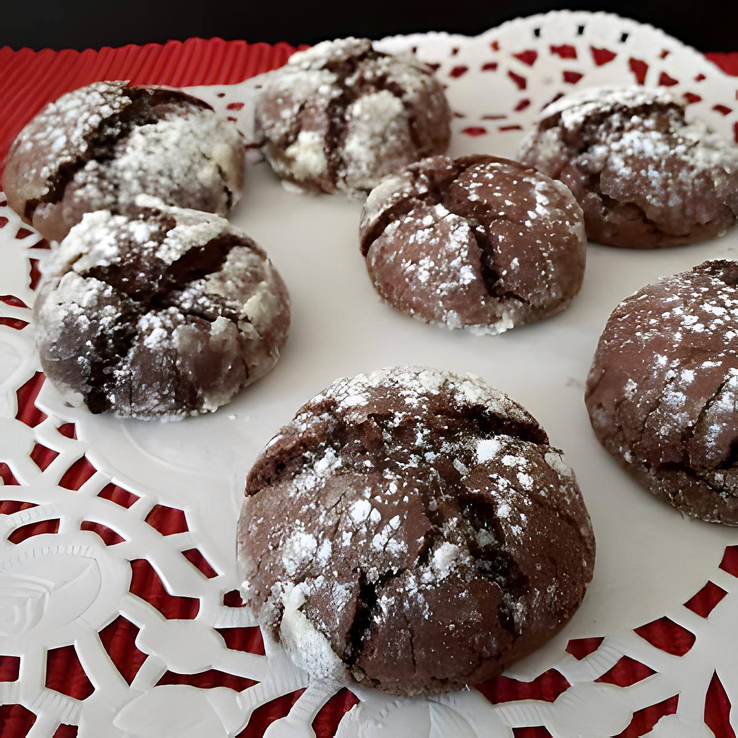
depth reading for the brown cookie dough @ x=412, y=532 ... 169 mm
the brown cookie dough @ x=412, y=532 / the spot at x=703, y=415 distance ... 56 mm
dist the spot at x=504, y=500 to the spot at x=325, y=622 ... 32 mm
